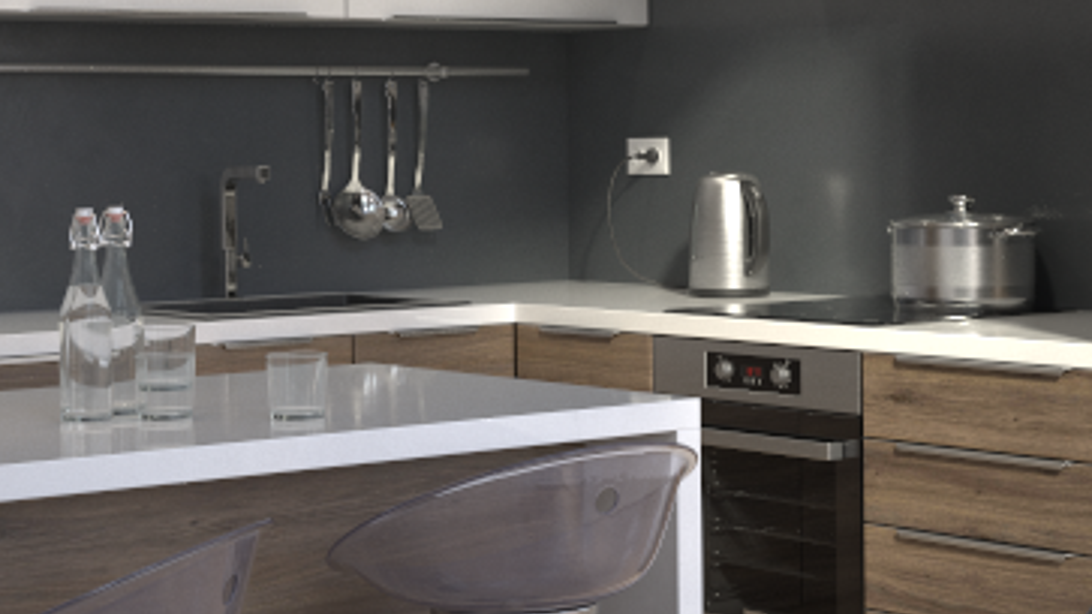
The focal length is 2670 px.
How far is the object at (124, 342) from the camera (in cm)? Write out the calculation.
Opposite edges: (122, 208), (122, 421)
Actual size ≈ 26.8 cm
Size in pixels = 421 − 208 = 213 px
Depth = focal length × actual size / size in pixels = 2670 × 26.8 / 213 = 335.9 cm
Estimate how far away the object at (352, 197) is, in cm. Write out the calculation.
Opposite edges: (358, 78), (358, 240)
Actual size ≈ 36.6 cm
Size in pixels = 240 − 78 = 162 px
Depth = focal length × actual size / size in pixels = 2670 × 36.6 / 162 = 603.2 cm
